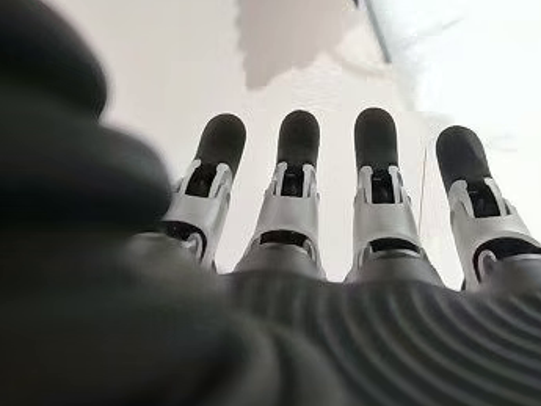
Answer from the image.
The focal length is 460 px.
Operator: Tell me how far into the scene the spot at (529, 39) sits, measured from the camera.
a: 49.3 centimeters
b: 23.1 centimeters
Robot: a: 49.3 centimeters
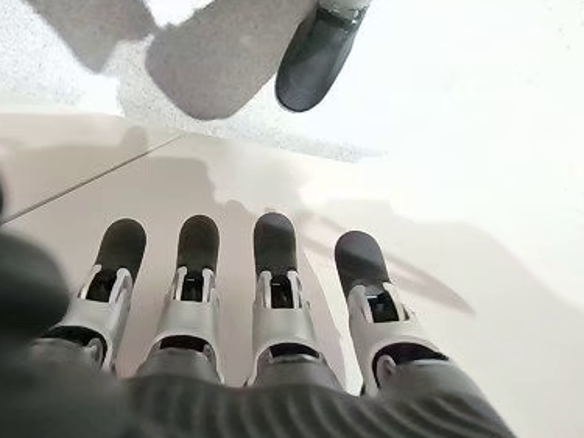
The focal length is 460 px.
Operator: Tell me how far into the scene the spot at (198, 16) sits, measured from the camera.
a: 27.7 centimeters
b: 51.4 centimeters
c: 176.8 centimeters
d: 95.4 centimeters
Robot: b: 51.4 centimeters
